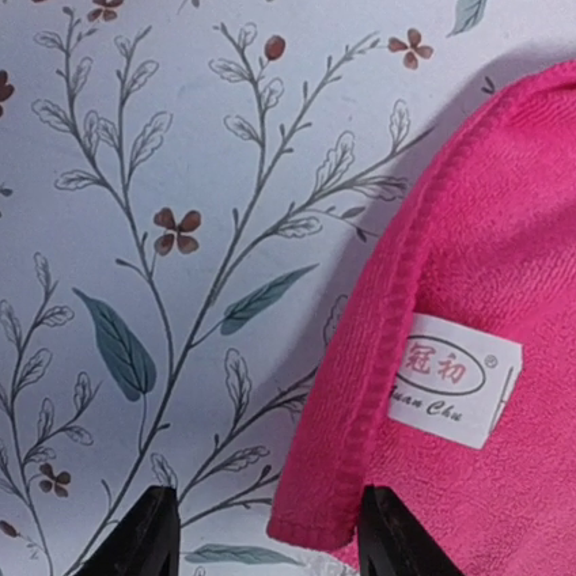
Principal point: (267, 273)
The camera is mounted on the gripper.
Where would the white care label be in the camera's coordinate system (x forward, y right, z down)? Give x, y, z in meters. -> 0.096, 0.042, 0.023
